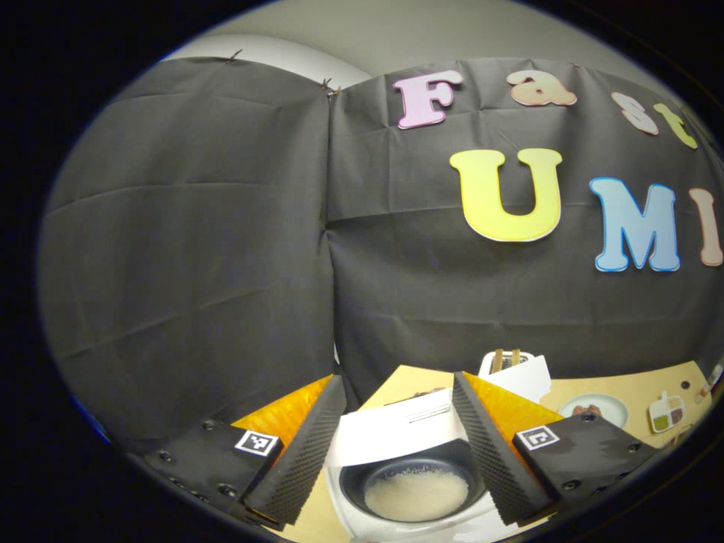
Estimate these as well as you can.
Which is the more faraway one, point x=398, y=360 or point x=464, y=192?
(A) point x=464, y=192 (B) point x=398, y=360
(B)
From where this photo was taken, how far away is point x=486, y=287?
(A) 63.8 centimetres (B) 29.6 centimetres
(A)
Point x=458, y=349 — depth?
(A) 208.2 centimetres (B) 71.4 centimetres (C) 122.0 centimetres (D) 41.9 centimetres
(B)
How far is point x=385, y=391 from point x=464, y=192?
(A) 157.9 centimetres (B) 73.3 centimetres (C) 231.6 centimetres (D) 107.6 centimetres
(B)
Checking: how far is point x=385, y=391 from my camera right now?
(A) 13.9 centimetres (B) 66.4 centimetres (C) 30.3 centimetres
(B)
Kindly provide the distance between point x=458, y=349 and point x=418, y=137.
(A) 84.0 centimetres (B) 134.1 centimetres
(A)
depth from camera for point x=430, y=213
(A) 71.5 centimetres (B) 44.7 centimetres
(A)
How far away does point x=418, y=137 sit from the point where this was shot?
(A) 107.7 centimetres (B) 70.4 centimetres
(B)
